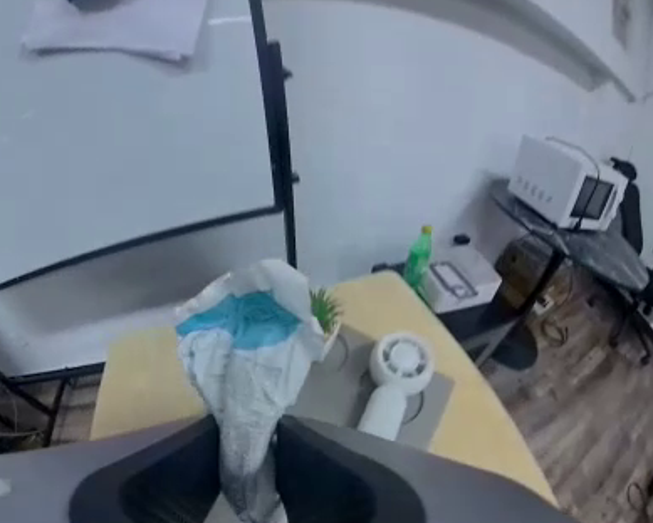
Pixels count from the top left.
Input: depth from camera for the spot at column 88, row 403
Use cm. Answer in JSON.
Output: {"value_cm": 77.2}
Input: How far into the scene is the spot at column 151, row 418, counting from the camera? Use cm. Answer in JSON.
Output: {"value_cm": 27.0}
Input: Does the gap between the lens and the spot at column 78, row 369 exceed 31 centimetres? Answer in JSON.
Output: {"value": true}
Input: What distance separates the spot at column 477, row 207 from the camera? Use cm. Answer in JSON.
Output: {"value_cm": 126.8}
